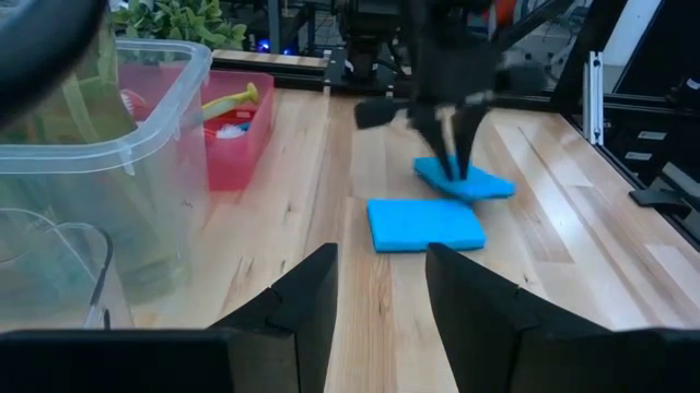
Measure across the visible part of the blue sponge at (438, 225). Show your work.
Actual span ≈ 10.7 cm
Edge pixels: (370, 225), (479, 225)
Span in pixels = 479 - 370 = 109 px
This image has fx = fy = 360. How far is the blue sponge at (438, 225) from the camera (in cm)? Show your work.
Distance from the camera = focal length × actual span / span in pixels = 360 × 10.7 / 109 = 35.3 cm
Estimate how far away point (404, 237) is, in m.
0.33
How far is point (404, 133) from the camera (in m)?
0.52
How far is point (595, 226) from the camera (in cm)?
38.0
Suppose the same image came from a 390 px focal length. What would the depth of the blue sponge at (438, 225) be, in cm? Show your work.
Distance from the camera = focal length × actual span / span in pixels = 390 × 10.7 / 109 = 38.3 cm
